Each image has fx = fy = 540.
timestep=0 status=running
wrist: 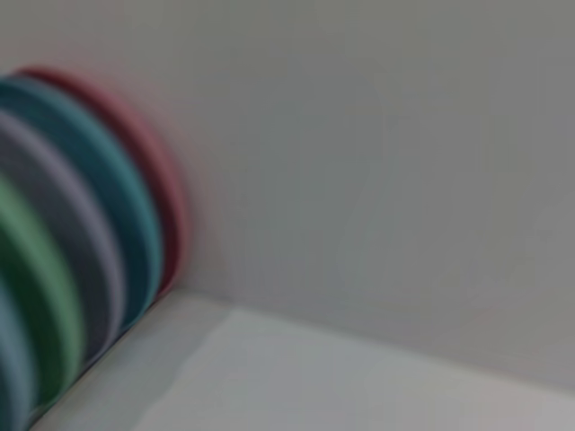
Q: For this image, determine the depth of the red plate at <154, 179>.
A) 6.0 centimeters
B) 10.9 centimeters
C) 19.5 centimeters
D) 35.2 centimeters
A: D)
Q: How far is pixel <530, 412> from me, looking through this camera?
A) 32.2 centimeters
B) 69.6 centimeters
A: A)
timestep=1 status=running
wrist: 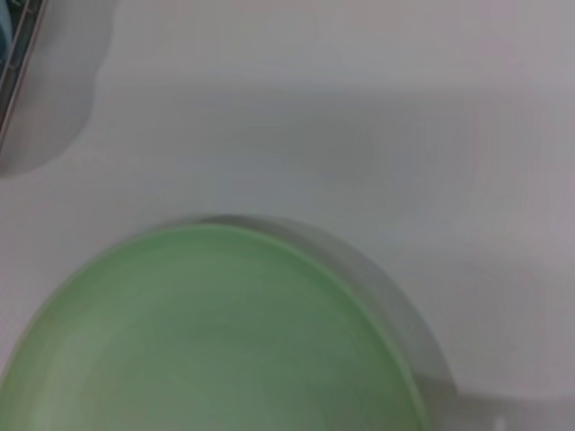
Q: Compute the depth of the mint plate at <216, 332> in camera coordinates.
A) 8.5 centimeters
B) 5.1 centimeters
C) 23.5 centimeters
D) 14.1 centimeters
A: C)
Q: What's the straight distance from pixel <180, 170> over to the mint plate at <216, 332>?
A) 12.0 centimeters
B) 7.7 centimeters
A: B)
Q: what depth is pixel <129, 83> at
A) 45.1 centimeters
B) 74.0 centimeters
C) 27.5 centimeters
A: C)
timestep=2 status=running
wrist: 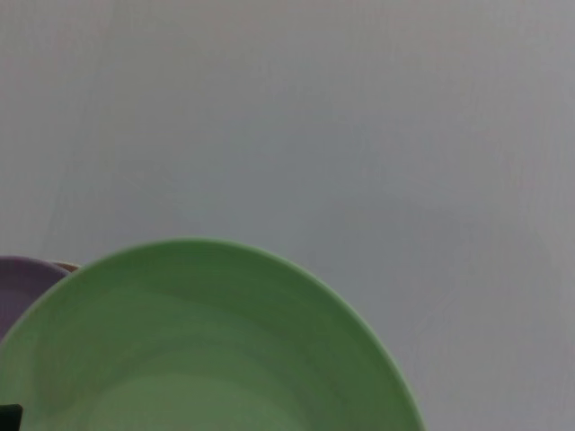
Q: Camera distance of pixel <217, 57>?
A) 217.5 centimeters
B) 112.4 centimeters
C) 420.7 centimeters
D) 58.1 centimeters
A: D)
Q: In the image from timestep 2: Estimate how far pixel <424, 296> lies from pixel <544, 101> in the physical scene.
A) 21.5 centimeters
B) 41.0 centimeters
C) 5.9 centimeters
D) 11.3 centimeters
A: A)
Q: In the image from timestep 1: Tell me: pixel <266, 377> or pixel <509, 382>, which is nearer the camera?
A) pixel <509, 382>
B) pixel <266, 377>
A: A)
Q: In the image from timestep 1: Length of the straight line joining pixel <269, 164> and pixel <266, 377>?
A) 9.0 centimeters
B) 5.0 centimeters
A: A)
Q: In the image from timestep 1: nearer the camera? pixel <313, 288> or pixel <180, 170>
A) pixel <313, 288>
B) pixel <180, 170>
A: A)
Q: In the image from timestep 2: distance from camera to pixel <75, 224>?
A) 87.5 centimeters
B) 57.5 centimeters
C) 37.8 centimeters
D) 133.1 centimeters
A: B)
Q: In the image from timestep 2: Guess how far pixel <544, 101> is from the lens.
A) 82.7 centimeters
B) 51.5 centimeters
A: B)
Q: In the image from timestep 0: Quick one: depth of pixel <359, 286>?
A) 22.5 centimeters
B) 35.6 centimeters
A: B)
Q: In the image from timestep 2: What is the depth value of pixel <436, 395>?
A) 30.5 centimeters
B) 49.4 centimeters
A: B)
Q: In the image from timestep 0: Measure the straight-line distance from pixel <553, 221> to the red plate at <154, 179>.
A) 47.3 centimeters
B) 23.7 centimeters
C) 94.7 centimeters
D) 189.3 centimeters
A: B)
